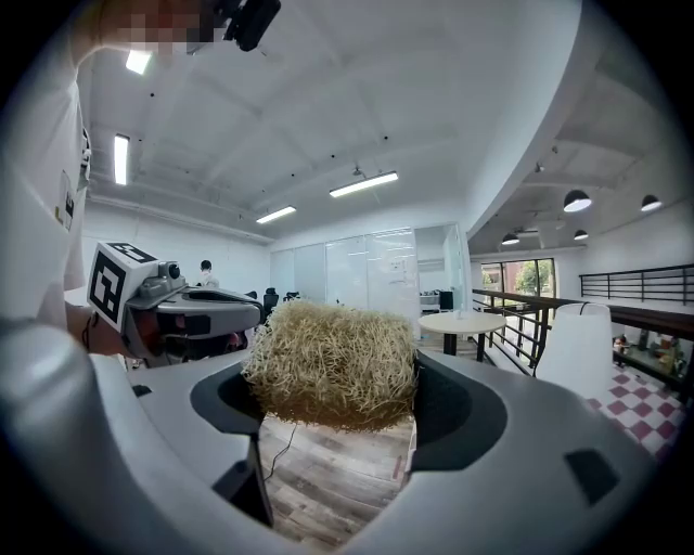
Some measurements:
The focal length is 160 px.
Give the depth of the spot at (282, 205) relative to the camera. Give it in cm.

About 425.6 cm.

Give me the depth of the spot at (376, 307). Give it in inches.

140.9 in or so.

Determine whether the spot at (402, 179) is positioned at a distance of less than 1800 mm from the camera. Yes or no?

No

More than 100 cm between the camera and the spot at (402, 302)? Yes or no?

Yes

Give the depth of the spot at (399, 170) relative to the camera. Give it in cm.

About 303.9 cm from the camera.

